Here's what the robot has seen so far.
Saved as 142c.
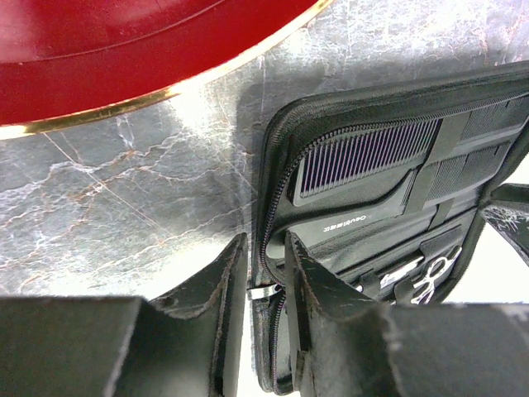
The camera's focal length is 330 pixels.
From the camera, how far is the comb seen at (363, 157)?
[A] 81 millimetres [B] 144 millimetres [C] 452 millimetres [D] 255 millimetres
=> B
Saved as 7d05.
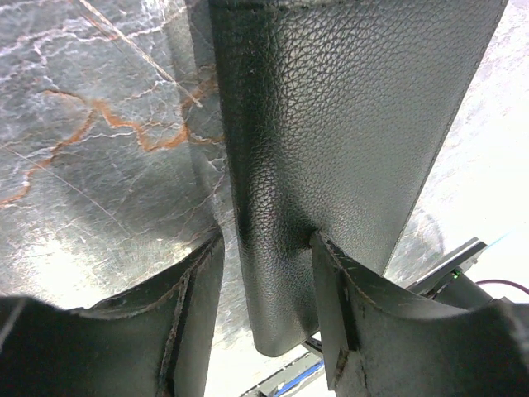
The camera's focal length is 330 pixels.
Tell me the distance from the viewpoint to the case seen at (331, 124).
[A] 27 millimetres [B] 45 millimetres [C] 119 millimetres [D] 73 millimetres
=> C
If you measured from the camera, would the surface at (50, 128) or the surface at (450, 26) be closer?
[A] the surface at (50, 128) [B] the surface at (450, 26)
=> A
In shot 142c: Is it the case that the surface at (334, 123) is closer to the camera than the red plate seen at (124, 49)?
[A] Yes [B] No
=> B
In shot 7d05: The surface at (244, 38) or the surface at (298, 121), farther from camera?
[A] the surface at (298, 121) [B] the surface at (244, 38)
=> A
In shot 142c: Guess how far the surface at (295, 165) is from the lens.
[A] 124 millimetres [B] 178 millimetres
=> A
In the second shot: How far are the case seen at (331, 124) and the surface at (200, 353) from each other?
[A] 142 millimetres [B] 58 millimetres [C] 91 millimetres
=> C
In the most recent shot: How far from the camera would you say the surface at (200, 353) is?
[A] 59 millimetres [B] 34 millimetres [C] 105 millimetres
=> C
